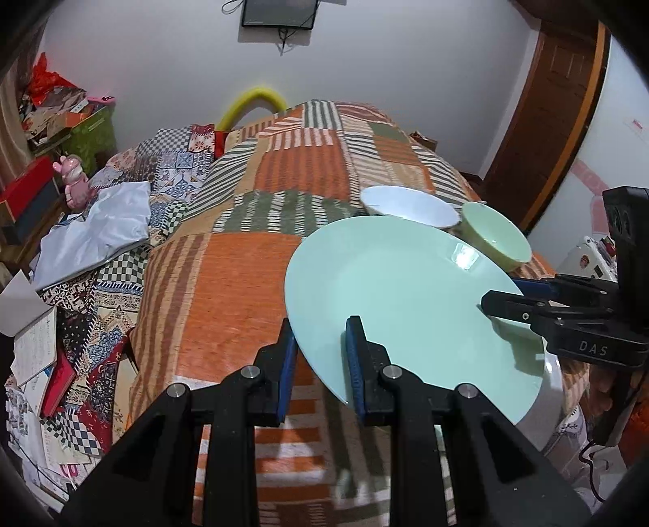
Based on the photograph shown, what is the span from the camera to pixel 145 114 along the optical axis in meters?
1.039

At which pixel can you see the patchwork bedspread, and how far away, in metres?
[227, 292], 0.232 metres

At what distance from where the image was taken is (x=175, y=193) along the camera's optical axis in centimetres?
69.8

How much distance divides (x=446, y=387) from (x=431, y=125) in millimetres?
2047

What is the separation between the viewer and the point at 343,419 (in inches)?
6.75

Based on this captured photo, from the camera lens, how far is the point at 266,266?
26.5 centimetres

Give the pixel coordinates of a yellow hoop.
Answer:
[252,106]

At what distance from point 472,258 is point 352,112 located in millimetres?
657

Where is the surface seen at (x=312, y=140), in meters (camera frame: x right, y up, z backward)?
(-0.029, 0.282, -0.527)

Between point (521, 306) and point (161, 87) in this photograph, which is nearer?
point (521, 306)

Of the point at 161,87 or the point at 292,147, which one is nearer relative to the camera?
the point at 292,147

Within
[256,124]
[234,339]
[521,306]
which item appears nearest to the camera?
[521,306]

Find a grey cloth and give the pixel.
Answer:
[93,235]

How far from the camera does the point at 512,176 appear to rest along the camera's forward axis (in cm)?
167.9

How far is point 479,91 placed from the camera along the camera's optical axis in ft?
4.575

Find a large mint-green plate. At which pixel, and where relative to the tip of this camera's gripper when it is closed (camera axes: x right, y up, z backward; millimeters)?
(410, 300), offset (56, 9, -26)

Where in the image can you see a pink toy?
(73, 178)

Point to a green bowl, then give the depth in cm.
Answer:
(495,237), 37.0 cm

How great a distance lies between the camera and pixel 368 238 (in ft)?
0.593

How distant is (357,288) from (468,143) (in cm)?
235.3

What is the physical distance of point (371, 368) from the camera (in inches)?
3.22

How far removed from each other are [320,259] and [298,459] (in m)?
0.149

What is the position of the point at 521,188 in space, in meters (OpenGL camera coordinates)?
(1.704, 0.640, -1.595)
